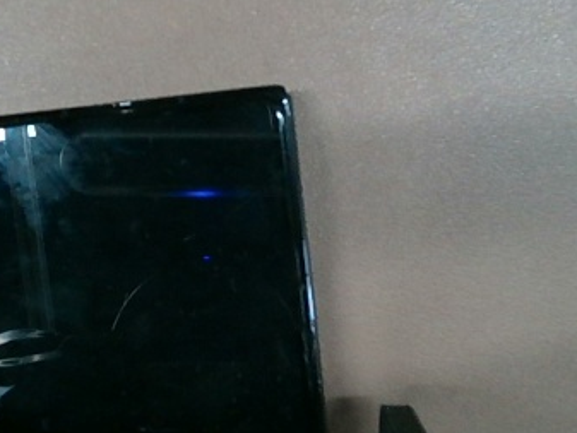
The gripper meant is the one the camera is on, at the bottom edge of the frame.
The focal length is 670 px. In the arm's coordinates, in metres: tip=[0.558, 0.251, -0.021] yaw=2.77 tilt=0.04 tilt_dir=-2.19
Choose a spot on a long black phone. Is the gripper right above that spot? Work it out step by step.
Long black phone: pixel (149, 336)
Spot straight below the gripper: (186, 420)
Gap right in the picture: about -0.006 m
Gap up in the picture: about 0.030 m
Picture right, in the arm's axes = (cos(yaw), sin(yaw)) = (cos(2.77), sin(2.77)) = (-0.932, 0.363)
Picture up, in the arm's axes = (-sin(yaw), cos(yaw)) = (-0.363, -0.932)
Move = gap right * picture right + gap up * picture up = -0.006 * (-0.932, 0.363) + 0.030 * (-0.363, -0.932) = (-0.005, -0.030) m
Target = tip + move = (0.558, 0.251) + (-0.005, -0.030) = (0.553, 0.221) m
Length of the move = sqrt((-0.005)^2 + (-0.030)^2) = 0.030 m
Lined up (within 0.02 m)? 0.030 >= 0.02, so no
